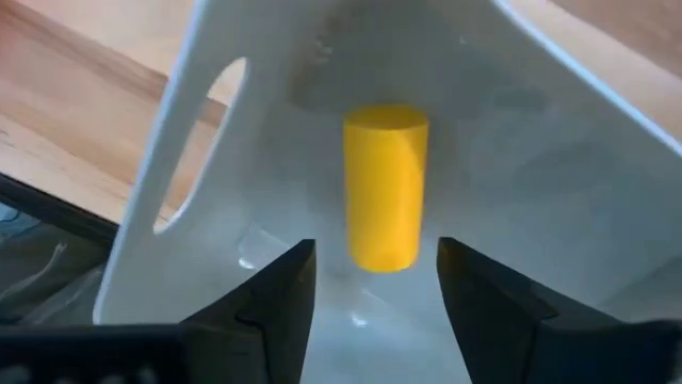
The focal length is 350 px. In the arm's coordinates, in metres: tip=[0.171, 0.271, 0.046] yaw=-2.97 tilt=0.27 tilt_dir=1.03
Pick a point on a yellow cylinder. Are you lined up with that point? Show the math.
Yellow cylinder: pixel (385, 187)
Where the gripper would land: (387, 209)
Gap right in the image ≈ -0.002 m
Gap up in the image ≈ 0.008 m
Image right, in the arm's axes = (cos(yaw), sin(yaw)) = (cos(-2.97), sin(-2.97)) = (-0.985, -0.171)
Image up, in the arm's axes = (-sin(yaw), cos(yaw)) = (0.171, -0.985)
Move = gap right × image right + gap up × image up = -0.002 × (-0.985, -0.171) + 0.008 × (0.171, -0.985) = (0.003, -0.008) m
Target = tip + move = (0.171, 0.271) + (0.003, -0.008) = (0.174, 0.263) m
Distance to move = √(0.003² + (-0.008)²) = 0.009 m
Lined up (within 0.02 m)? 0.009 < 0.02, so yes
